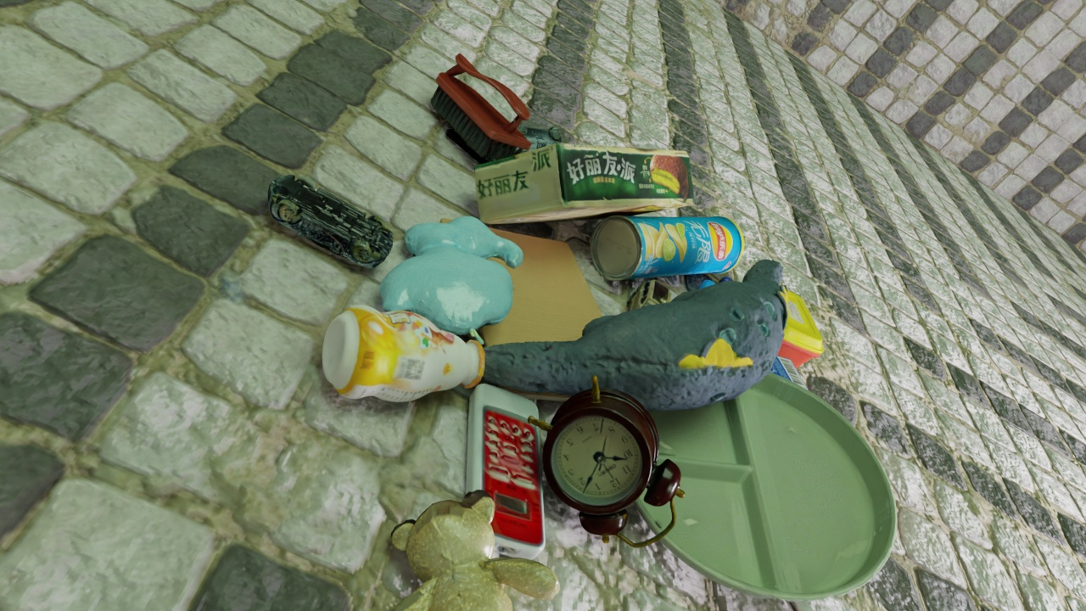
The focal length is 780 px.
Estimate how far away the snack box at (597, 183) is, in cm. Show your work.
Edges: (475, 189), (689, 169)
True span parallel to the image plane ≈ 22.6 cm
Span in pixels = √((689 - 475)² + (189 - 169)²) = 215 px
Depth = focal length × true span / span in pixels = 780 × 22.6 / 215 = 82.0 cm
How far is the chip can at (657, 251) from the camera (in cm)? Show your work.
Edges: (590, 247), (742, 247)
True span parallel to the image plane ≈ 17.4 cm
Span in pixels = 742 - 590 = 152 px
Depth = focal length × true span / span in pixels = 780 × 17.4 / 152 = 89.3 cm
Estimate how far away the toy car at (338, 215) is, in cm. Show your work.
Edges: (267, 188), (389, 253)
True span parallel to the image plane ≈ 11.0 cm
Span in pixels = √((389 - 267)² + (253 - 188)²) = 138 px
Depth = focal length × true span / span in pixels = 780 × 11.0 / 138 = 62.2 cm
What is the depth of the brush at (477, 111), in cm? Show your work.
Edges: (446, 70), (519, 152)
True span parallel to the image plane ≈ 12.1 cm
Span in pixels = √((519 - 446)² + (152 - 70)²) = 110 px
Depth = focal length × true span / span in pixels = 780 × 12.1 / 110 = 85.8 cm
